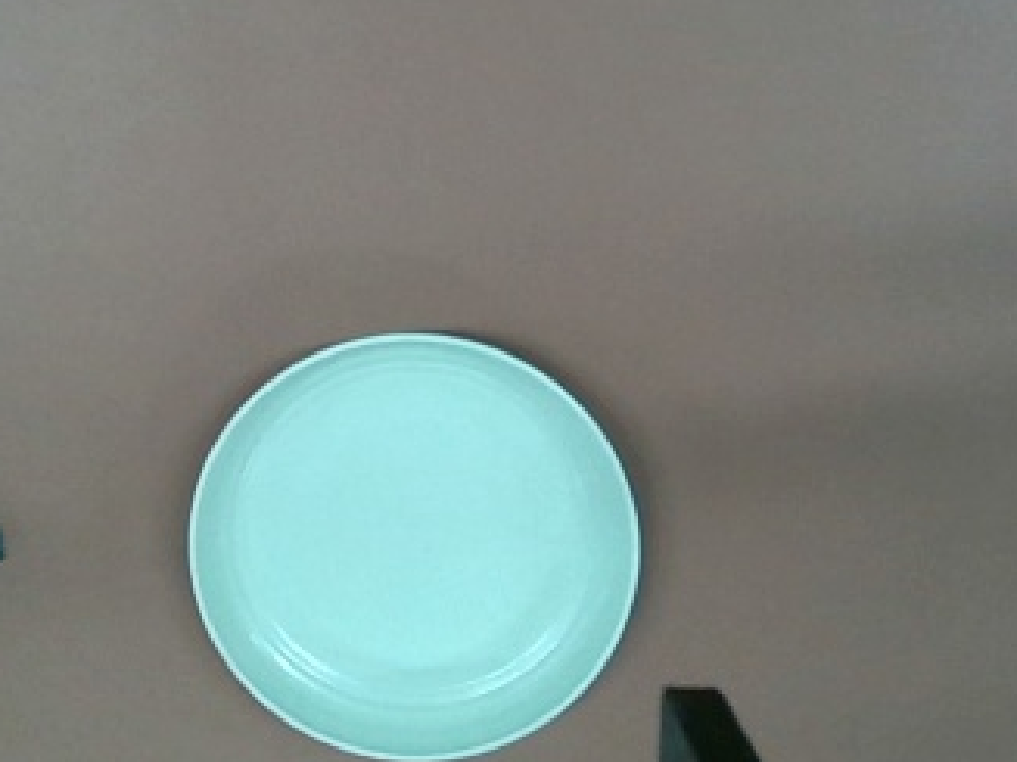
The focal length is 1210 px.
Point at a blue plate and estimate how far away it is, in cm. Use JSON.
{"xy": [412, 527], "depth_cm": 54.6}
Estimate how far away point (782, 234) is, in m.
0.52
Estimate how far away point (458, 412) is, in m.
0.54
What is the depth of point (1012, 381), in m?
0.52
